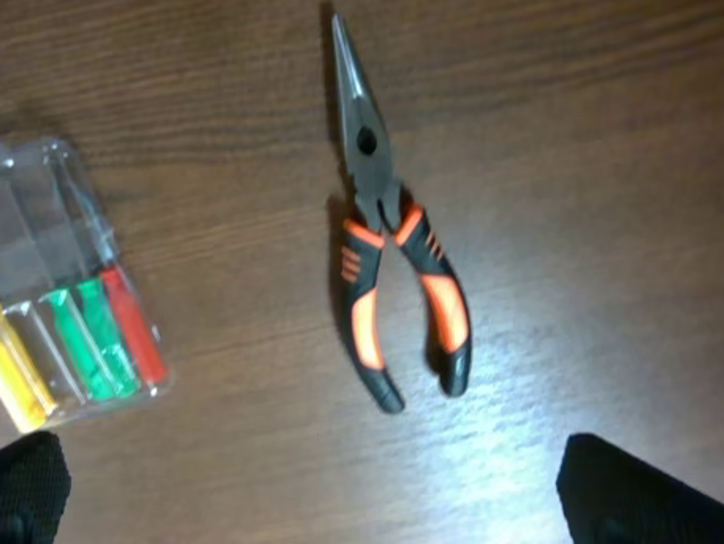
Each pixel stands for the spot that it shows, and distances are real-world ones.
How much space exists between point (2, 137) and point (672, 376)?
32.4cm

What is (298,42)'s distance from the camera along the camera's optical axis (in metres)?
0.195

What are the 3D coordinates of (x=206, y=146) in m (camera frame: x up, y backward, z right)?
(0.050, -0.201, -0.063)

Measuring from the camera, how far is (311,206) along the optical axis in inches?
8.49

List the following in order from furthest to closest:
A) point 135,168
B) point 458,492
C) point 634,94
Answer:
point 458,492
point 634,94
point 135,168

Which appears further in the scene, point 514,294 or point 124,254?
point 514,294

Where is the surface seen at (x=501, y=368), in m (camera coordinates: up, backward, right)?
(-0.047, -0.255, 0.066)

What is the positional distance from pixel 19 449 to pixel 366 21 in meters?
0.182

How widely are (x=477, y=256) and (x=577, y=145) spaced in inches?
2.41

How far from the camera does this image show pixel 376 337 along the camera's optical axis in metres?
0.224

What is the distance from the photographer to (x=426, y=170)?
0.219 meters

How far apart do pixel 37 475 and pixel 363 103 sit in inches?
6.30

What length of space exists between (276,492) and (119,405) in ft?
0.296

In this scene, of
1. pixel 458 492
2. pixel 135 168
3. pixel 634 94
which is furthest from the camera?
pixel 458 492

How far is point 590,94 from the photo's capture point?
21.9cm

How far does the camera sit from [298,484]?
0.259 meters

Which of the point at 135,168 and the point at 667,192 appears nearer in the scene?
the point at 135,168

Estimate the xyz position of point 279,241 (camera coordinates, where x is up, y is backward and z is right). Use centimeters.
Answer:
(1.3, -21.8, -3.6)

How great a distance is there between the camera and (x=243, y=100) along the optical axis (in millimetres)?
198

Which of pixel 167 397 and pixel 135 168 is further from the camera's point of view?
pixel 167 397

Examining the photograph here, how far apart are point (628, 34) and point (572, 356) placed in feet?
0.466

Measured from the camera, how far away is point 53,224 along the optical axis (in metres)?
0.199

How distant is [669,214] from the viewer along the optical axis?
241 mm
